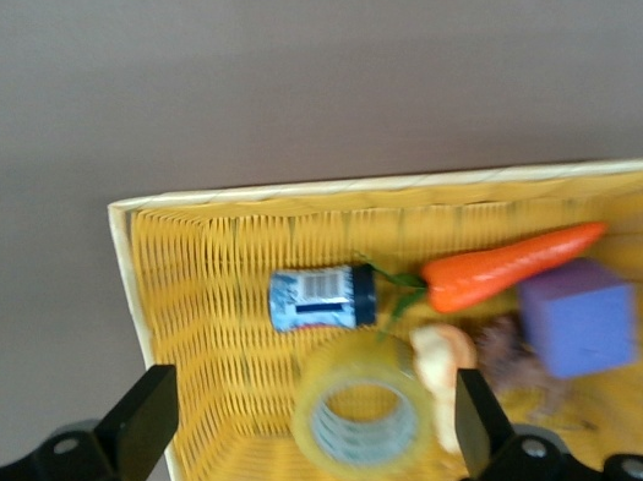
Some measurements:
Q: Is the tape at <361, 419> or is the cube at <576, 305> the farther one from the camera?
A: the tape
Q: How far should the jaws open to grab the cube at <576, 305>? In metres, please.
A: 0.079 m
